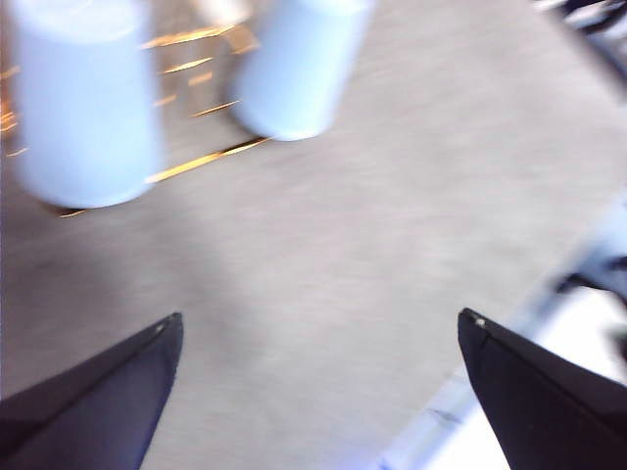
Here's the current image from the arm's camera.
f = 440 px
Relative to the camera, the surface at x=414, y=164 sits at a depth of 48.0 cm.
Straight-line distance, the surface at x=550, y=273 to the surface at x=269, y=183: 32.1 cm.
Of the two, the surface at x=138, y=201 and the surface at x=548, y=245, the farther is the surface at x=548, y=245.
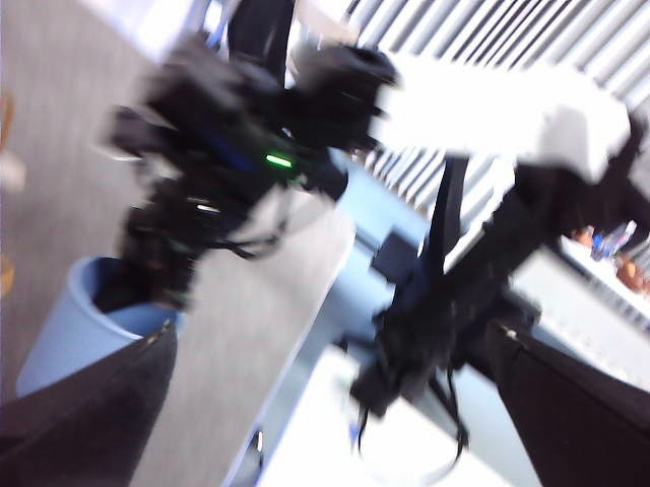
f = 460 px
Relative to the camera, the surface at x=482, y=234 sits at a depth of 53.6 cm.
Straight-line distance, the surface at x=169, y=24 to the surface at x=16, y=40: 62.5 cm.
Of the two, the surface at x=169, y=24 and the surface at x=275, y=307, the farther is the surface at x=169, y=24.
